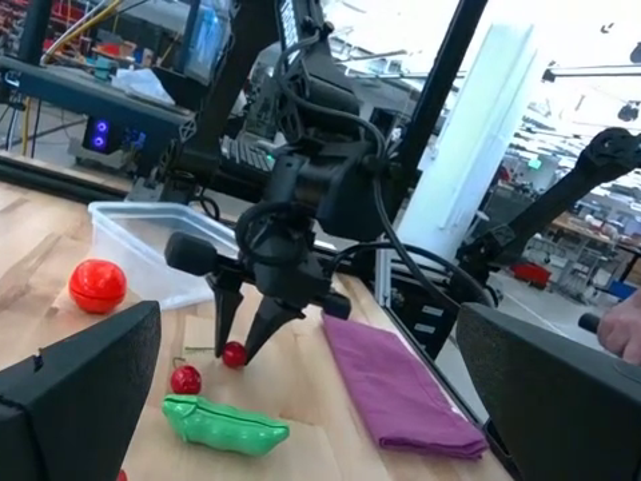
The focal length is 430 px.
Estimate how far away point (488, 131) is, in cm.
351.6
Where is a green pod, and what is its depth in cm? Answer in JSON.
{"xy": [212, 425], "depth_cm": 31.6}
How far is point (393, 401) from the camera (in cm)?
45.5
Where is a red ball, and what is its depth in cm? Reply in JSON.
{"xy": [98, 279], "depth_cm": 43.2}
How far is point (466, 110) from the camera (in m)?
3.543
